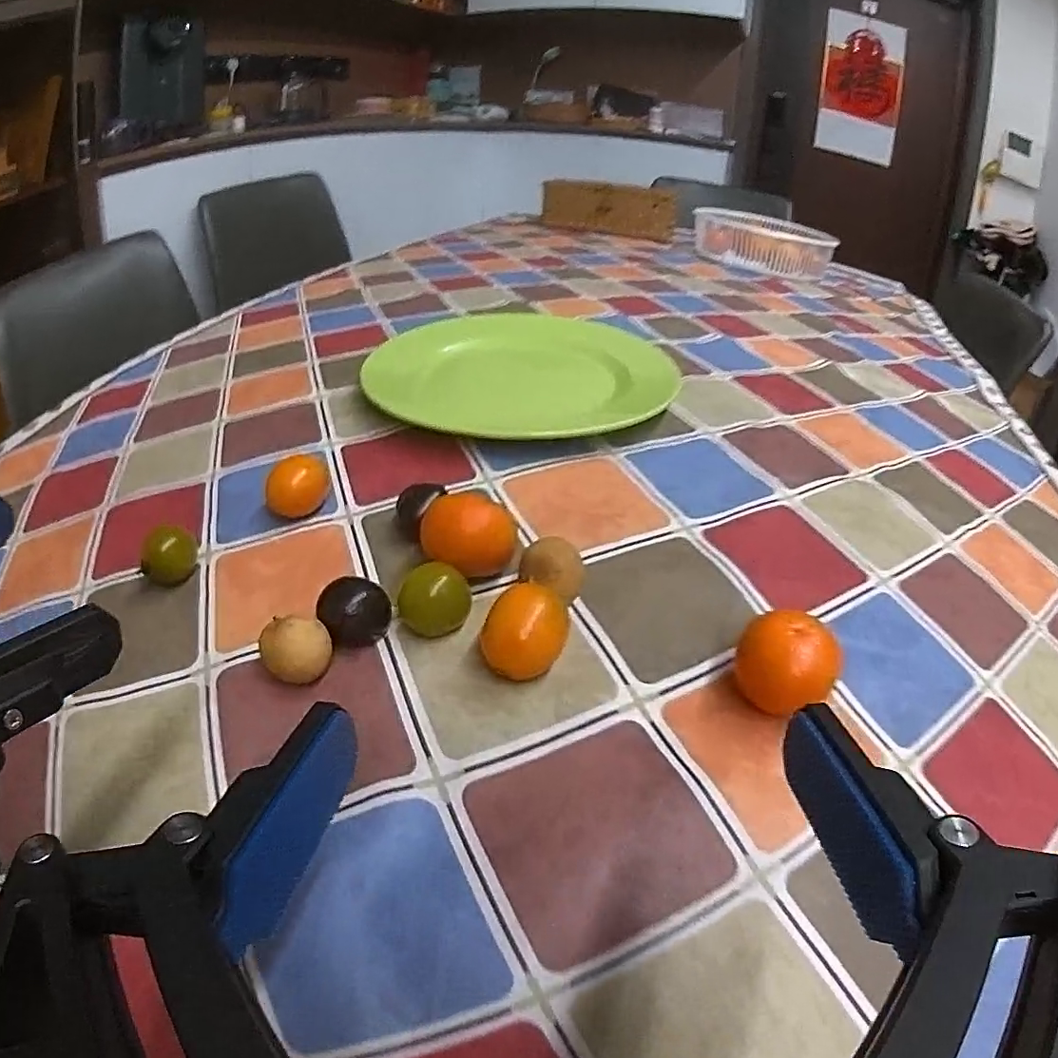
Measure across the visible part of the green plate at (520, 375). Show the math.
Real span ≈ 21.5 cm
Edge pixels: (360, 376), (680, 376)
Span in pixels = 680 - 360 = 320 px
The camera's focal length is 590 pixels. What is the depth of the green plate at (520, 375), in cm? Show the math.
Depth = focal length * real span / span in pixels = 590 * 21.5 / 320 = 39.6 cm
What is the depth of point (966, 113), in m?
1.415
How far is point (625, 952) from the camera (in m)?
0.131
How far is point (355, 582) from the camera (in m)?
0.210
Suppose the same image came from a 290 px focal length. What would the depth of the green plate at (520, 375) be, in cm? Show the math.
Depth = focal length * real span / span in pixels = 290 * 21.5 / 320 = 19.5 cm
